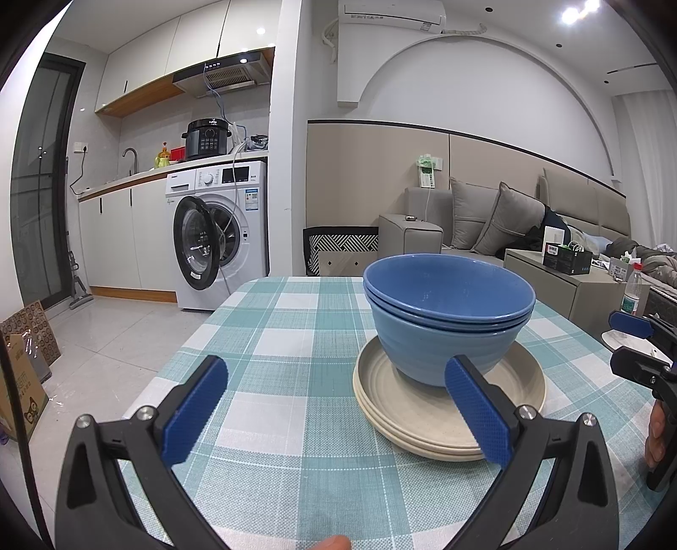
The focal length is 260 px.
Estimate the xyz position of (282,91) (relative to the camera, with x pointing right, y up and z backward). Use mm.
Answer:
(-284, 999, -1077)

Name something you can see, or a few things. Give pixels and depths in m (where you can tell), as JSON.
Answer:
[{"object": "beige plates", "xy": [423, 418], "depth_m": 0.197}, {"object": "blue bowls", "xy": [448, 313]}, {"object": "worktop", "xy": [271, 321], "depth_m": 0.408}]

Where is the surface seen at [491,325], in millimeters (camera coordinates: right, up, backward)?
(108, -31, -157)

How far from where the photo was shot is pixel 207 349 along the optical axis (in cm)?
31.6

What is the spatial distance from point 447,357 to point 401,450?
0.289 ft

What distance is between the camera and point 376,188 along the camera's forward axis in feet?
5.689

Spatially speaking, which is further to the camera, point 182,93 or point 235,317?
point 182,93

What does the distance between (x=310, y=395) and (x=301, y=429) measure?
0.048 meters

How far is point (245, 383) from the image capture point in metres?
0.259

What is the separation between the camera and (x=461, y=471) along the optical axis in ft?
0.484

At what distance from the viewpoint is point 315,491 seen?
0.142 meters

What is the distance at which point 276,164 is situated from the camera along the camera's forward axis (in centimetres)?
120.8

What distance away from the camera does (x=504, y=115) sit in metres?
1.498

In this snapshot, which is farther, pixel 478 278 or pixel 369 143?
pixel 369 143

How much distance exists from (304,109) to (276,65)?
16.10 inches

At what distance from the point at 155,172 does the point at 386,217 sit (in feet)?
4.900

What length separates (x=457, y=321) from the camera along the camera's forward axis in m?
0.163

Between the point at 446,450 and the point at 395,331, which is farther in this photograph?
the point at 395,331
